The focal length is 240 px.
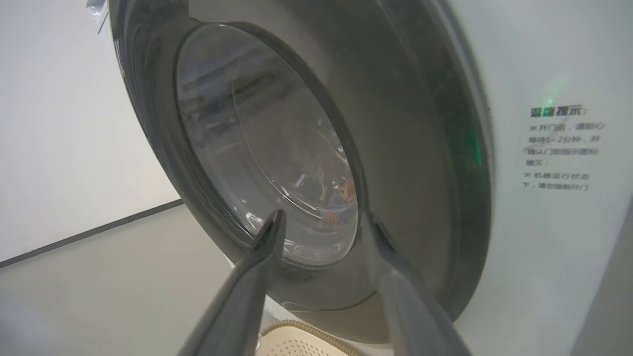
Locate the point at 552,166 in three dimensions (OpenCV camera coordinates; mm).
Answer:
(118, -5, 116)

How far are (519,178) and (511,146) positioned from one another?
0.020 m

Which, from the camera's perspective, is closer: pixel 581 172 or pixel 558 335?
pixel 581 172

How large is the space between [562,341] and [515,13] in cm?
21.4

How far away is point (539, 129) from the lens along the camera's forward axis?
0.113 m

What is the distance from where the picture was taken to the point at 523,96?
0.363ft

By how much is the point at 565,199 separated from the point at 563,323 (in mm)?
99

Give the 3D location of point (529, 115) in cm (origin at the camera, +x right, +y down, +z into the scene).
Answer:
(10.2, -2.9, 11.3)

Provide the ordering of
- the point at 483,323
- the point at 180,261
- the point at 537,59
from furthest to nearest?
the point at 180,261
the point at 483,323
the point at 537,59

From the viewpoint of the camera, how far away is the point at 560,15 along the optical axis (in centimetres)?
9.1

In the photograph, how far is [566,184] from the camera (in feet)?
0.380

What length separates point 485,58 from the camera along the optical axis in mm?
113

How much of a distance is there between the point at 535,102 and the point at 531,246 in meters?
0.088

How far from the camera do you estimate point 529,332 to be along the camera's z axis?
0.556ft

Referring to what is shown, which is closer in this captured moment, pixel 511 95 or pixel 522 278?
pixel 511 95

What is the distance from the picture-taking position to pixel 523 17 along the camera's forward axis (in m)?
0.098

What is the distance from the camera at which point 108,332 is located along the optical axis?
713 millimetres

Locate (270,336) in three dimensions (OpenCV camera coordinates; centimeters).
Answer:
(-8.7, 30.7, 45.5)

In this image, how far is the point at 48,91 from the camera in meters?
0.975

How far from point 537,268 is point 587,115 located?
97 mm

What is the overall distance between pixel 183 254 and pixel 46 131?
82.1 cm

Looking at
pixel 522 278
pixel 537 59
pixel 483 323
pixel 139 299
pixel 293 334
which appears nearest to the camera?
pixel 537 59

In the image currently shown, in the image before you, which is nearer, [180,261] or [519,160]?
[519,160]
